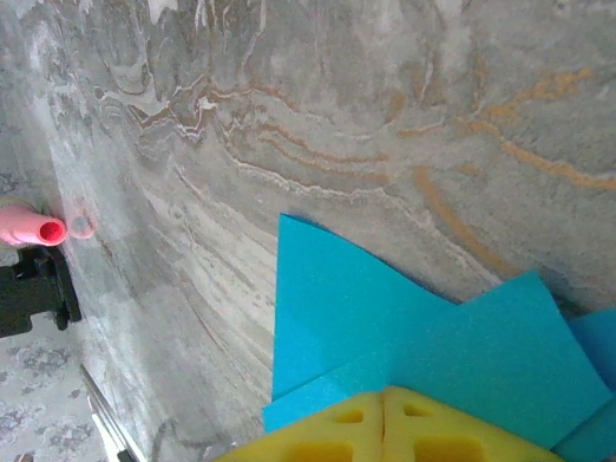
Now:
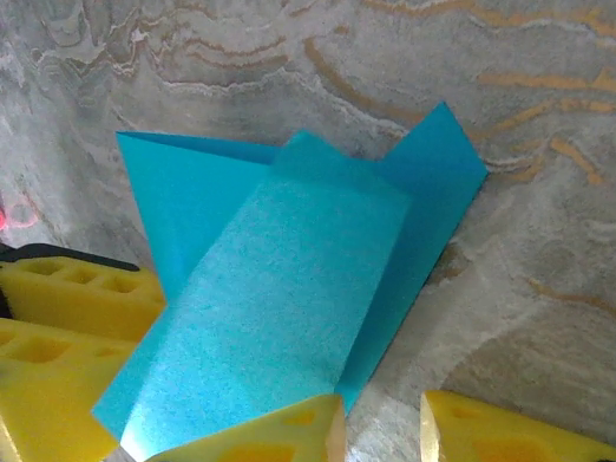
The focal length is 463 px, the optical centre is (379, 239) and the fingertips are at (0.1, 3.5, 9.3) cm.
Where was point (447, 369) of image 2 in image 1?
out of view
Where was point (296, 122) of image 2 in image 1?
[395, 252]
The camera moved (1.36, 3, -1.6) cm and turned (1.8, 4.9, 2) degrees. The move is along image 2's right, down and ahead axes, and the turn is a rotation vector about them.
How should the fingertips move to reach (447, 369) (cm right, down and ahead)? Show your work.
Same point in image 1: out of view, so can't triangulate
Depth by eye ≈ 8.8 cm
Right of the camera = (x - centre x) * depth / focal length = (447 - 379) * 8.8 / 463 = 1.3 cm
Down from the camera = (y - centre y) * depth / focal length = (369 - 239) * 8.8 / 463 = 2.5 cm
From the fingertips = (right, down, depth) - fingertips = (1.3, 2.5, 8.8) - (0.1, 3.5, 9.3) = (1.2, -1.0, -0.5) cm
Would the fingertips close on that exact spot? maybe
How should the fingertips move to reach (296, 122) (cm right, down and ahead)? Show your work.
Same point in image 1: (395, 252)
Lens distortion: small
With the camera's turn undone = (395, 252) rotated by (-1.8, -4.9, -2) degrees = (356, 267)
Parallax in y = 267 - 122 = 145 px
Pixels from centre = 267 - 239 = 28 px
Depth = (focal length * move down - pixels from centre * move ahead) / parallax = (463 * 3 - 28 * (-1.6)) / 145 = (1389 - (-44.8)) / 145 = 1433.8 / 145 = 9.9 cm
Right of the camera = (x - centre x) * depth / focal length = (296 - 379) * 9.9 / 463 = -1.8 cm
Down from the camera = (y - centre y) * depth / focal length = (122 - 239) * 9.9 / 463 = -2.5 cm
From the fingertips = (right, down, depth) - fingertips = (-1.8, -2.5, 9.9) - (0.1, 3.5, 9.3) = (-1.9, -6.0, 0.6) cm
Would the fingertips close on that exact spot? no
